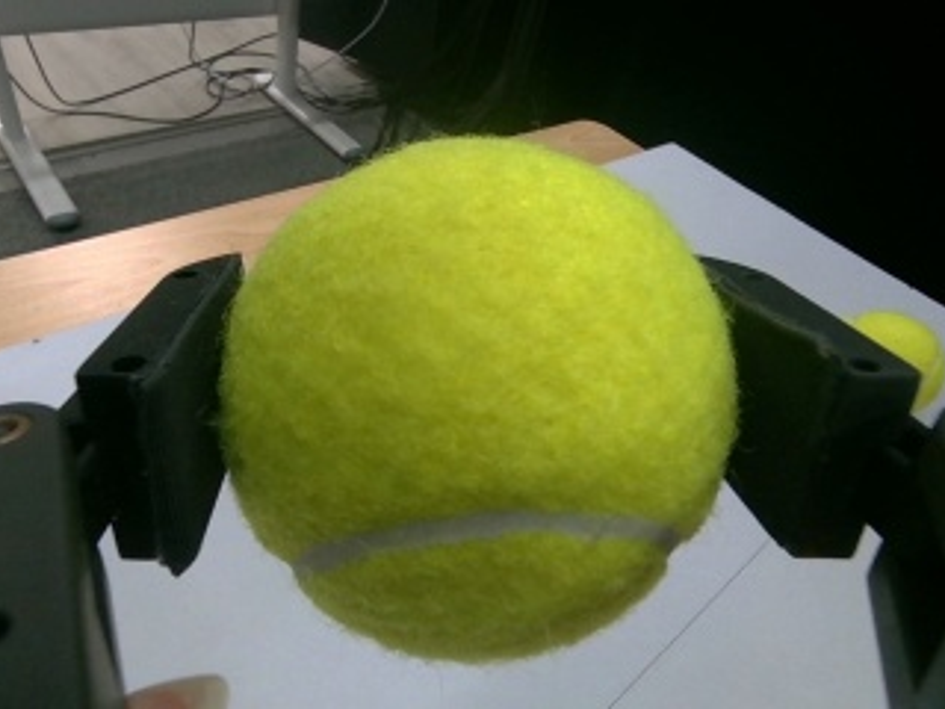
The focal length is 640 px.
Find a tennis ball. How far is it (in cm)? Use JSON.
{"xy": [476, 382], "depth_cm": 5.2}
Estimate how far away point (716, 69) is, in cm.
124.9
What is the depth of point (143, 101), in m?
1.954
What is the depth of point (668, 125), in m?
1.384
